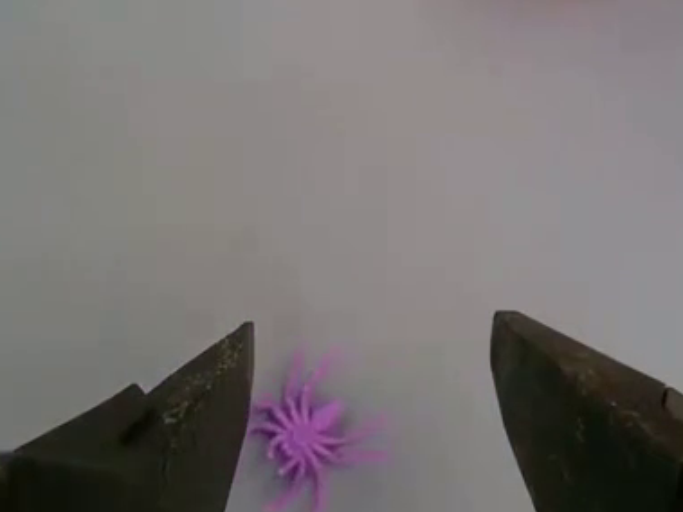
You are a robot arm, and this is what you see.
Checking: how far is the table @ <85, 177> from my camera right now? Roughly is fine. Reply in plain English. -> The distance between the lens and the table @ <85, 177> is 126 mm.
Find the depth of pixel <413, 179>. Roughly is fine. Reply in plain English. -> From the viewpoint of this photo, pixel <413, 179> is 165 mm away.
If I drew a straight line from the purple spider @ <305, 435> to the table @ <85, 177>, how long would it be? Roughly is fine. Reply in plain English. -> The estimated distance from the table @ <85, 177> to the purple spider @ <305, 435> is 75 mm.
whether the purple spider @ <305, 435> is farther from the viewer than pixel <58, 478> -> yes
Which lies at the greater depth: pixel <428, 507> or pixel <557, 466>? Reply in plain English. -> Between pixel <428, 507> and pixel <557, 466>, the more distant from the lens is pixel <428, 507>.
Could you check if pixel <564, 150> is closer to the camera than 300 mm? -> yes
